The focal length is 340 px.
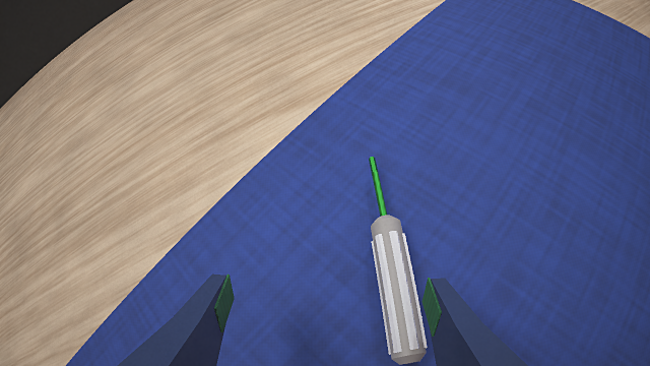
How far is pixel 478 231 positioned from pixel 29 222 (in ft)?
1.215

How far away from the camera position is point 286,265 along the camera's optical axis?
0.164 metres

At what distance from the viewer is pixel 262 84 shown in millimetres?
246

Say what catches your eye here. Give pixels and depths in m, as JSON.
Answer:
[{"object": "screwdriver", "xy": [396, 284], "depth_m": 0.132}]

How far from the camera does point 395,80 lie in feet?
0.711

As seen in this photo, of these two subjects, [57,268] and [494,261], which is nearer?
[494,261]

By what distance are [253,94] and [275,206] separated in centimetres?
10.2

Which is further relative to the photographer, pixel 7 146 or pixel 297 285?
pixel 7 146

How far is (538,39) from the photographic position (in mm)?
213

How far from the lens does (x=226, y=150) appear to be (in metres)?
0.216

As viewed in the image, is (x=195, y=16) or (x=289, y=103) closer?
(x=289, y=103)

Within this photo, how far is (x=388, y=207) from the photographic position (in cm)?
16.8

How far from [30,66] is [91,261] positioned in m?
0.588

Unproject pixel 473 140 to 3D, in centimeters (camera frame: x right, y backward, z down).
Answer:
(8.4, -17.8, -2.4)

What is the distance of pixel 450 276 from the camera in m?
0.143

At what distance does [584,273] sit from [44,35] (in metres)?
0.811

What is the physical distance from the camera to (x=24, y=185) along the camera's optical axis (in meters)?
0.274

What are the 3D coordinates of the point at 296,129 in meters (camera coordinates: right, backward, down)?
(-0.018, -0.212, -0.034)
